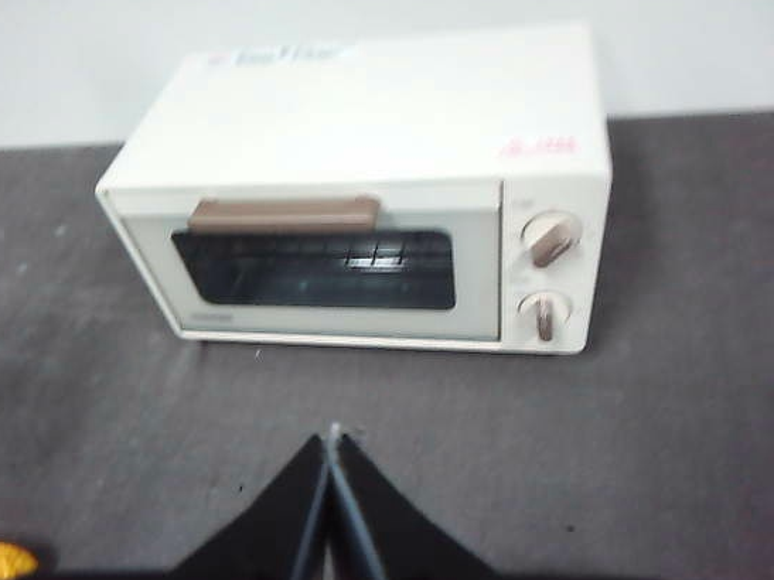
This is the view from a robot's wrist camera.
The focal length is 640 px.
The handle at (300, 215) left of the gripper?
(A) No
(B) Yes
(B)

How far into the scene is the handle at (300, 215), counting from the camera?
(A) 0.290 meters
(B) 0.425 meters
(B)

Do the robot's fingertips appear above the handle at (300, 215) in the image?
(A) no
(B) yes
(A)

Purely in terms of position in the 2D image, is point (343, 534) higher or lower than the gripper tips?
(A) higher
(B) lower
(B)

